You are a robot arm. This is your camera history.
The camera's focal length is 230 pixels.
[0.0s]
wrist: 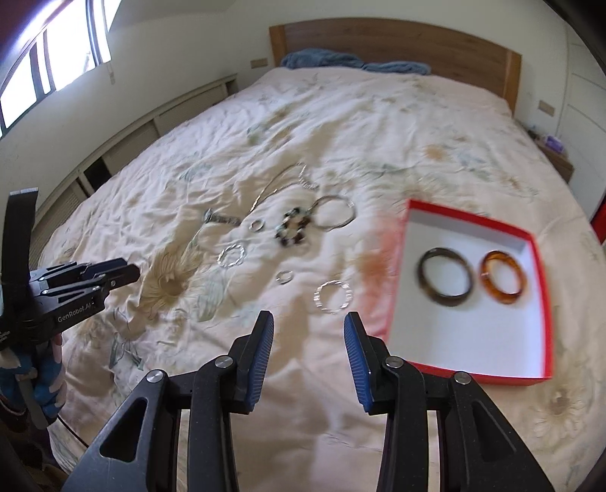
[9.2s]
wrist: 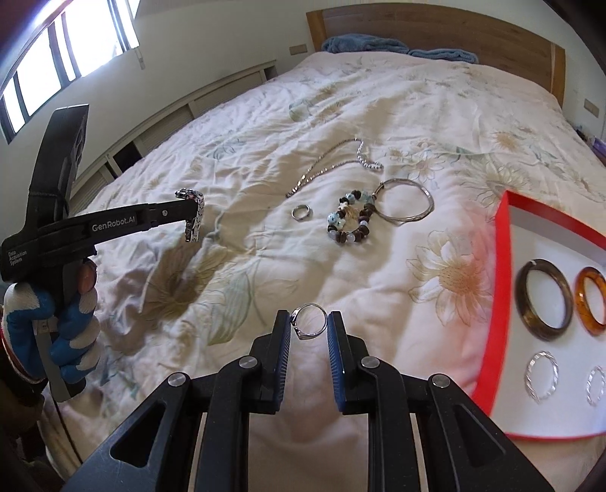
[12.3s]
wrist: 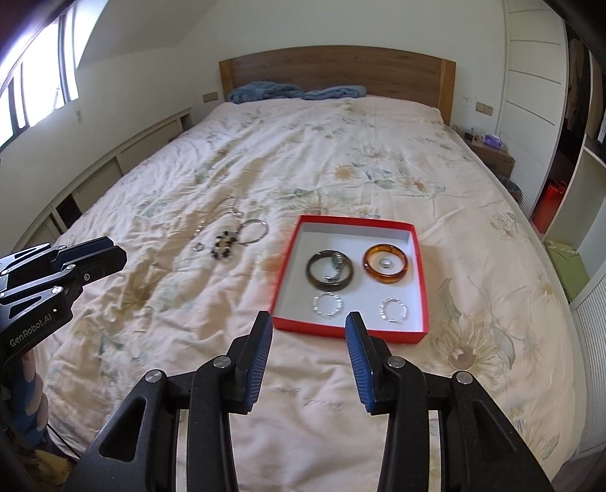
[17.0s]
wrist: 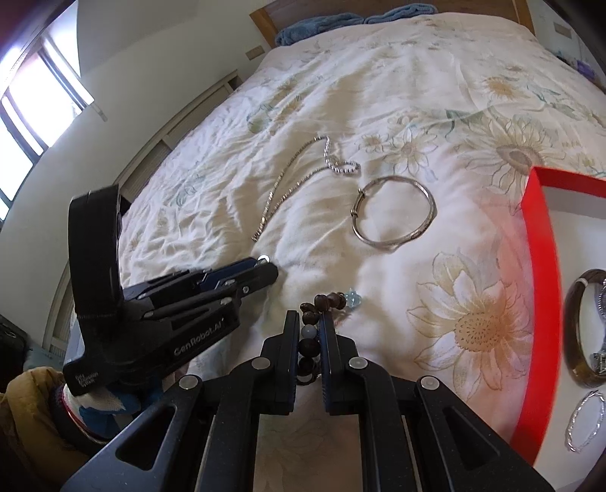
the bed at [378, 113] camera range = 245 millimetres
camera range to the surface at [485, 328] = 97 millimetres
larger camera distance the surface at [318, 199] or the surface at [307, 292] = The surface at [318, 199]
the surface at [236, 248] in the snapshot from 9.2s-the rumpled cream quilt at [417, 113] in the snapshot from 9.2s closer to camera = The surface at [236, 248] in the snapshot from 9.2s
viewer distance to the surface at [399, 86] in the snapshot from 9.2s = 506 millimetres
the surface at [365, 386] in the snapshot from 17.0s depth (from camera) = 68 millimetres
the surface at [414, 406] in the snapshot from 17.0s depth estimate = 63 millimetres
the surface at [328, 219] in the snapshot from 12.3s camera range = 409 millimetres
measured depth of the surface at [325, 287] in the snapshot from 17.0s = 163 millimetres
